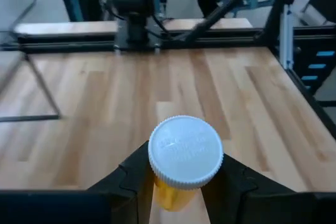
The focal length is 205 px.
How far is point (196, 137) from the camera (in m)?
0.08
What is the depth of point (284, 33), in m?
0.50
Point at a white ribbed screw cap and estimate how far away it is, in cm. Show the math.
Position in the image: (185, 154)
Edges: (155, 128), (214, 174)
Size in pixels = √((214 − 155)² + (174 − 128)²) = 75 px
True size ≈ 2.7 cm
Depth = focal length × true size ÷ size in pixels = 205 × 2.7 ÷ 75 = 7.4 cm
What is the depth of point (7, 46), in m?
0.56
